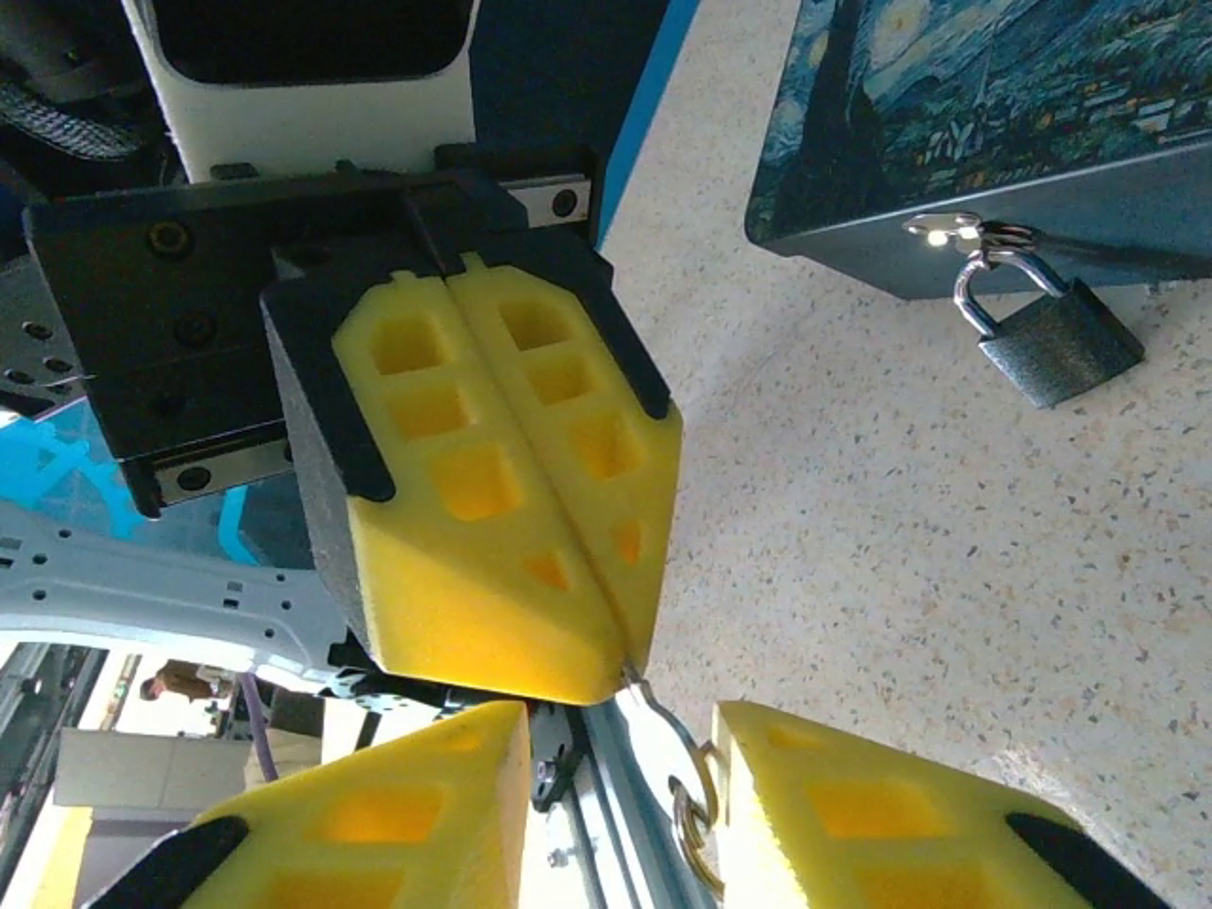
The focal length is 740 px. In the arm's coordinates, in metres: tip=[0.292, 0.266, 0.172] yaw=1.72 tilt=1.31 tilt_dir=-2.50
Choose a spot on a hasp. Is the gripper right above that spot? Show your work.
Hasp: at (970, 235)
Going straight down, the gripper lands: right of the image
Offset right in the image: about 0.011 m (as if seen from straight overhead; perspective puts the point's pixel left of the landing spot)
Offset up in the image: about 0.139 m
Image right, in the arm's axes = (cos(yaw), sin(yaw)) = (cos(1.72), sin(1.72)) = (-0.149, 0.989)
Image up, in the arm's axes = (-sin(yaw), cos(yaw)) = (-0.989, -0.149)
Move = offset right * image right + offset up * image up = 0.011 * (-0.149, 0.989) + 0.139 * (-0.989, -0.149) = (-0.139, -0.010) m
Goal = tip + move = (0.292, 0.266) + (-0.139, -0.010) = (0.153, 0.256) m
Distance to move = sqrt((-0.139)^2 + (-0.010)^2) = 0.139 m
Lined up (within 0.02 m)? 0.139 >= 0.02, so no
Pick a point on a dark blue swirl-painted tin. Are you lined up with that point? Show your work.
Dark blue swirl-painted tin: at (966, 114)
Going straight down, the gripper lands: right of the image
Offset right in the image: about 0.031 m (as if seen from straight overhead; perspective puts the point's pixel left of the landing spot)
Offset up in the image: about 0.152 m
Image right, in the arm's axes = (cos(yaw), sin(yaw)) = (cos(1.72), sin(1.72)) = (-0.149, 0.989)
Image up, in the arm's axes = (-sin(yaw), cos(yaw)) = (-0.989, -0.149)
Move = offset right * image right + offset up * image up = 0.031 * (-0.149, 0.989) + 0.152 * (-0.989, -0.149) = (-0.155, 0.008) m
Goal = tip + move = (0.292, 0.266) + (-0.155, 0.008) = (0.137, 0.274) m
Distance to move = sqrt((-0.155)^2 + 0.008^2) = 0.155 m
Lined up (within 0.02 m)? 0.155 >= 0.02, so no
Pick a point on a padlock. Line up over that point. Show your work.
Padlock: at (1057, 341)
Going straight down, the gripper lands: right of the image
Offset right in the image: about 0.008 m (as if seen from straight overhead; perspective puts the point's pixel left of the landing spot)
Offset up in the image: about 0.117 m
Image right, in the arm's axes = (cos(yaw), sin(yaw)) = (cos(1.72), sin(1.72)) = (-0.149, 0.989)
Image up, in the arm's axes = (-sin(yaw), cos(yaw)) = (-0.989, -0.149)
Move = offset right * image right + offset up * image up = 0.008 * (-0.149, 0.989) + 0.117 * (-0.989, -0.149) = (-0.117, -0.010) m
Goal = tip + move = (0.292, 0.266) + (-0.117, -0.010) = (0.175, 0.256) m
Distance to move = sqrt((-0.117)^2 + (-0.010)^2) = 0.117 m
Lined up before the move (within 0.02 m)? 0.117 >= 0.02, so no
